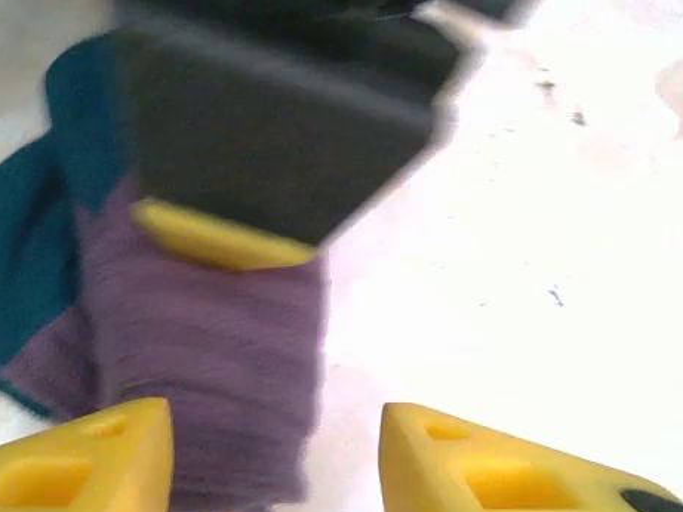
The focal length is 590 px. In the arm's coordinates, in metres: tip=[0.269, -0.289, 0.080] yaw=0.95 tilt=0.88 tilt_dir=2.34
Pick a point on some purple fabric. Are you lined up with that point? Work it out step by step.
Purple fabric: at (224, 342)
Going straight down, the gripper lands at: (241, 440)
Gap right in the image ~ -0.005 m
Gap up in the image ~ 0.020 m
Image right, in the arm's axes = (cos(yaw), sin(yaw)) = (cos(0.95), sin(0.95)) = (0.582, 0.813)
Image up, in the arm's axes = (-sin(yaw), cos(yaw)) = (-0.813, 0.582)
Move = gap right * image right + gap up * image up = -0.005 * (0.582, 0.813) + 0.020 * (-0.813, 0.582) = (-0.019, 0.008) m
Goal = tip + move = (0.269, -0.289) + (-0.019, 0.008) = (0.250, -0.281) m
Length of the move = sqrt((-0.019)**2 + 0.008**2) = 0.021 m
Lined up (within 0.02 m)? 0.021 >= 0.02, so no
